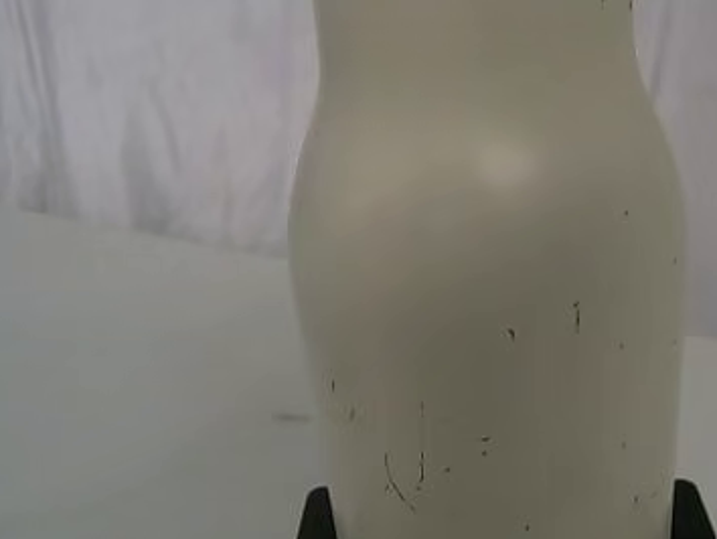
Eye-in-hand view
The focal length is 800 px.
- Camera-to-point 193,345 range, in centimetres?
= 50.6
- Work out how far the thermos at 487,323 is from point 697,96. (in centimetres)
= 40.2
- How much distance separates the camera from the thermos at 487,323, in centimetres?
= 11.6
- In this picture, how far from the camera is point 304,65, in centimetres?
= 58.8
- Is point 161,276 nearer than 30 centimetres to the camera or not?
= nope
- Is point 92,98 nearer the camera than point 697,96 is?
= nope
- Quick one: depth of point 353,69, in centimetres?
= 11.6
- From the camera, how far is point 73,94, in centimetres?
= 71.5
